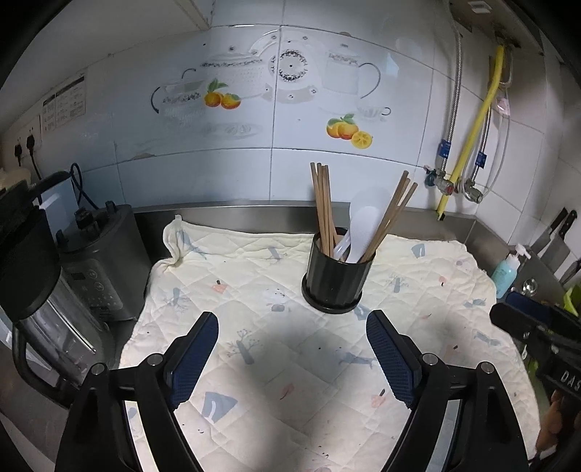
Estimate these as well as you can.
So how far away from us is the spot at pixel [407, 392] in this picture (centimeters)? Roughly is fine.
approximately 6 centimeters
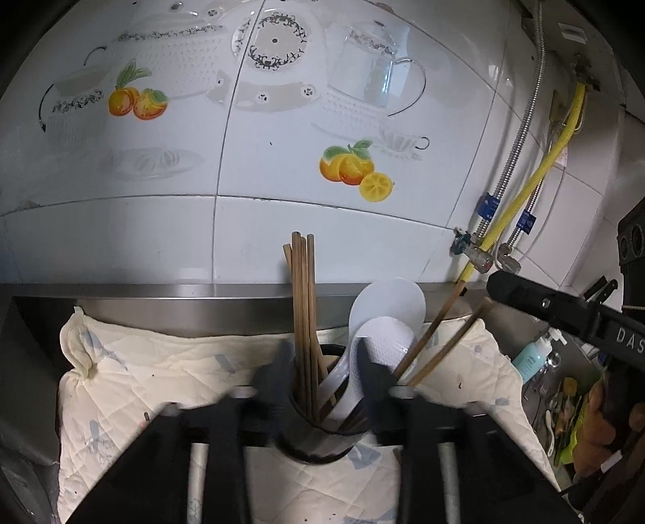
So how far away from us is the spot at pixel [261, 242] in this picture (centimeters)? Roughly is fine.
approximately 27 centimeters
